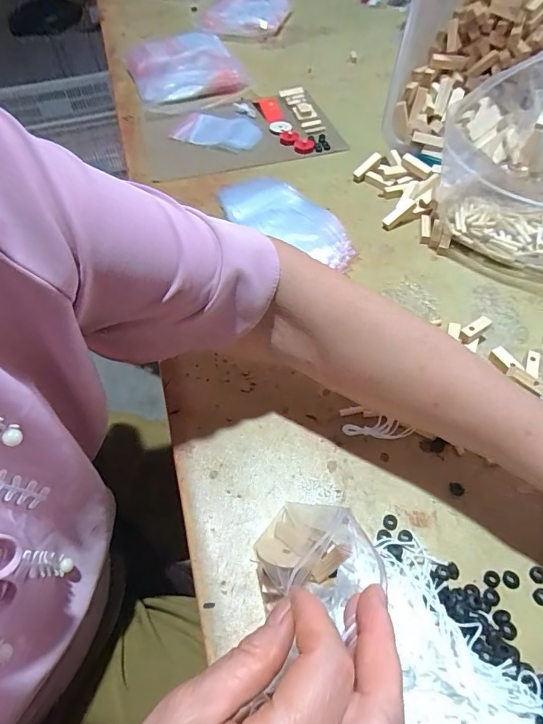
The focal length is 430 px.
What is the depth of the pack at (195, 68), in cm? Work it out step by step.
Edge pixels: (133, 81), (237, 61)
True size ≈ 18.5 cm
Size in the image = √((237 - 133)² + (81 - 61)²) = 106 px
Depth = focal length × true size / size in the image = 430 × 18.5 / 106 = 75.0 cm
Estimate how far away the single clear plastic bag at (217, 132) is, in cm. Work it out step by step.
Edge pixels: (173, 130), (262, 136)
True size ≈ 13.7 cm
Size in the image = √((262 - 173)² + (136 - 130)²) = 89 px
Depth = focal length × true size / size in the image = 430 × 13.7 / 89 = 66.2 cm
